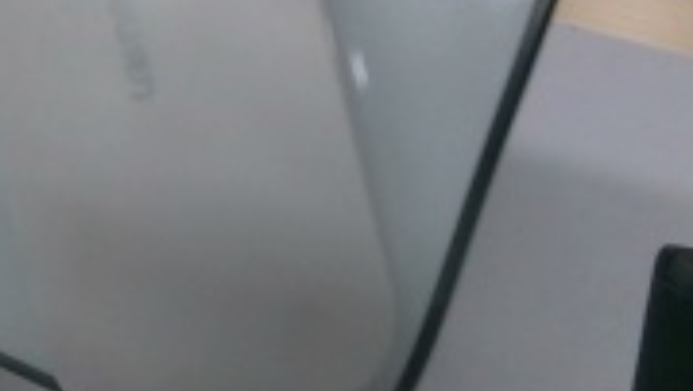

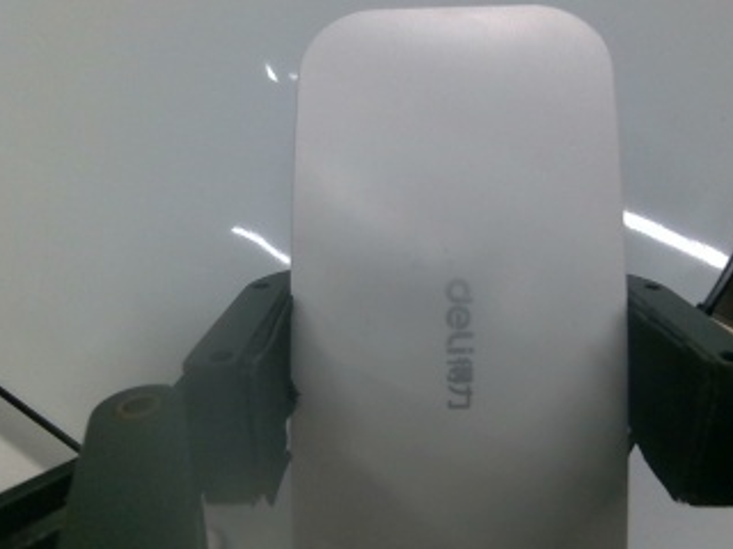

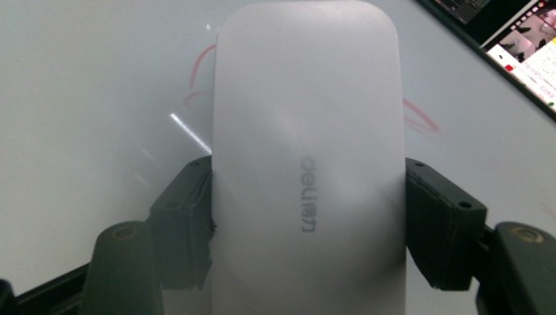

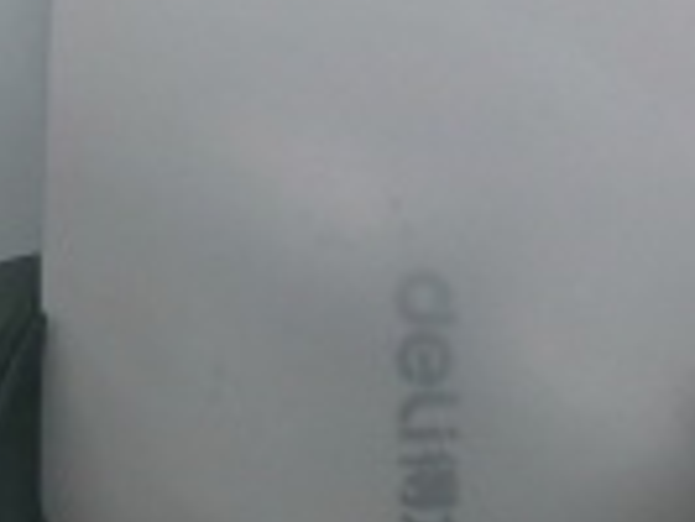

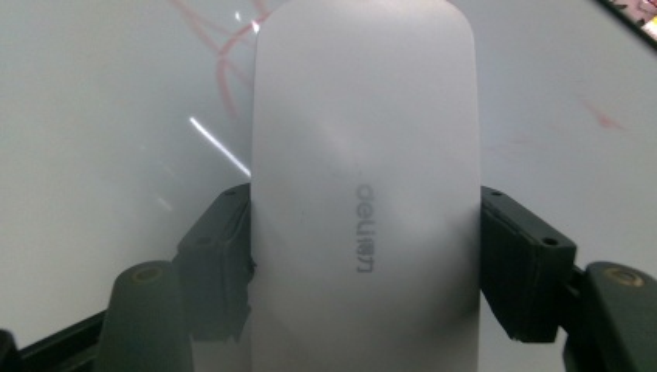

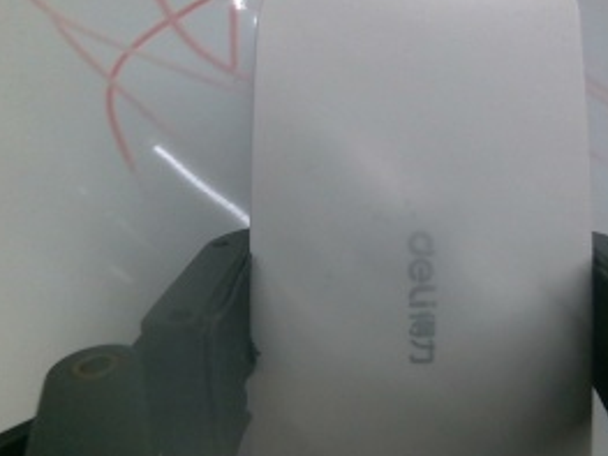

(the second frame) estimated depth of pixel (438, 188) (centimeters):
9
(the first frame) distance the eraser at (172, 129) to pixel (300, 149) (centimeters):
2
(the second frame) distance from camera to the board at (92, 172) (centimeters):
20
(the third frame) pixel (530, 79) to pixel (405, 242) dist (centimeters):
163
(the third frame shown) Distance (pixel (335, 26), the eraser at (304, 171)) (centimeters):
5
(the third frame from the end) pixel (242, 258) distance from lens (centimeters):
9
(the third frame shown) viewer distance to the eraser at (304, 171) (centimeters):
9
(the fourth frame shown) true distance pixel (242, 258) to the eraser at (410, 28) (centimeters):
2
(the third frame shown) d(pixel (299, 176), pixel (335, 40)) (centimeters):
4
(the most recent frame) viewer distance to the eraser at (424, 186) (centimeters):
8
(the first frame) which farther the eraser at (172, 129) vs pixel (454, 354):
pixel (454, 354)
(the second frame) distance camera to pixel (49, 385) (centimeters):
19
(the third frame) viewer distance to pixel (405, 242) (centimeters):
9
